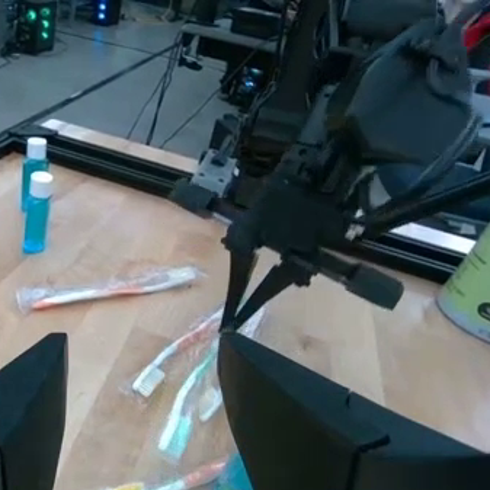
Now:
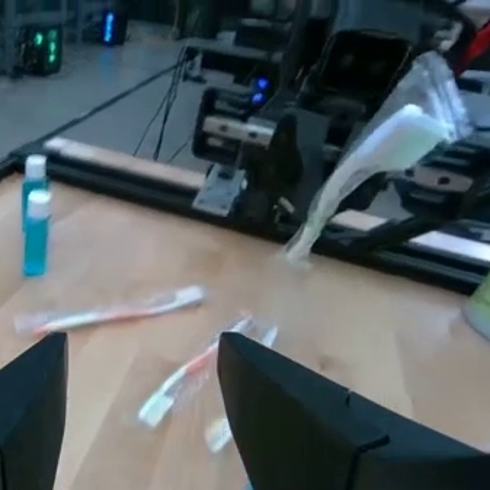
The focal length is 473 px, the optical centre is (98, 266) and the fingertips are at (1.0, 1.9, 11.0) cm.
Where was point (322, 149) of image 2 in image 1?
[316, 143]
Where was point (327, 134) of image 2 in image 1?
[323, 130]
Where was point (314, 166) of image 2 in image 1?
[306, 158]
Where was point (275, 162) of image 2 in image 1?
[271, 155]
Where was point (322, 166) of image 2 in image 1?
[312, 159]
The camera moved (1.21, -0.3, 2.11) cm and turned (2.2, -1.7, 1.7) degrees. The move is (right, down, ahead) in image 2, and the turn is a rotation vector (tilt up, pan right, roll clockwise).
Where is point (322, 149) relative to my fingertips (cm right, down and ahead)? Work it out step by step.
Same point in image 1: (316, 143)
Lens distortion: small
Corrected for the turn = (316, 143) rotated by (-2.2, 1.7, -1.7) degrees = (328, 154)
Disparity in x = 328 - 322 = 6 px, too small to triangulate
Estimated depth: about 29.6 cm
Right of the camera = (x - centre x) * depth / focal length = (322 - 98) * 29.6 / 473 = 14.0 cm
Down from the camera = (y - centre y) * depth / focal length = (149 - 266) * 29.6 / 473 = -7.3 cm
From the fingertips = (right, down, depth) - fingertips = (14.0, -7.3, 29.6) - (1.0, 1.9, 11.0) = (13.0, -9.2, 18.6) cm
Would closing now pinch that exact spot? no
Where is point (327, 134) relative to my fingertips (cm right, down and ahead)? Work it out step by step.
Same point in image 1: (323, 130)
Lens distortion: small
Corrected for the turn = (323, 130) rotated by (-2.2, 1.7, -1.7) degrees = (334, 141)
Disparity in x = 334 - 327 = 7 px, too small to triangulate
Estimated depth: about 30.2 cm
Right of the camera: about 14.8 cm
Down from the camera: about -8.5 cm
From the fingertips = (right, down, depth) - fingertips = (14.8, -8.5, 30.2) - (1.0, 1.9, 11.0) = (13.8, -10.4, 19.2) cm
Would closing now pinch that exact spot? no
